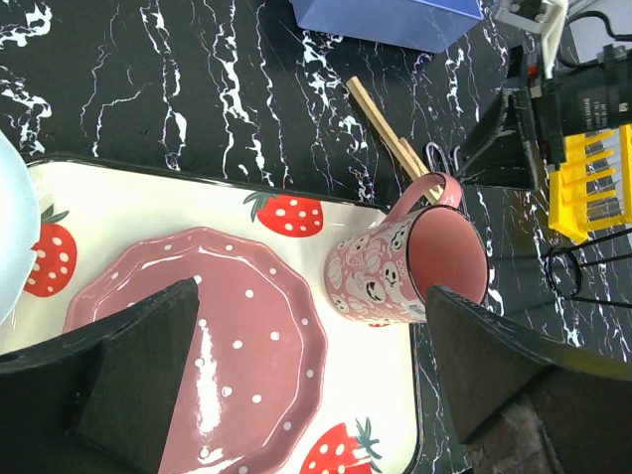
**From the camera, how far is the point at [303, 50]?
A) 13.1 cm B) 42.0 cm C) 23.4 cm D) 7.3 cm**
B)

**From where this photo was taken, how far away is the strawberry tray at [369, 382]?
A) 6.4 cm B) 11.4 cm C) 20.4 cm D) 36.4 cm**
D)

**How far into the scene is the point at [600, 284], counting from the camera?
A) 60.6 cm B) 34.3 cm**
A)

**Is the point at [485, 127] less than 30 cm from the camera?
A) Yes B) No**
B)

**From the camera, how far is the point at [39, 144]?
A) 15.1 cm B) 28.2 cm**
B)

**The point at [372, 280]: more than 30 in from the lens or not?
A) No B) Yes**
A)

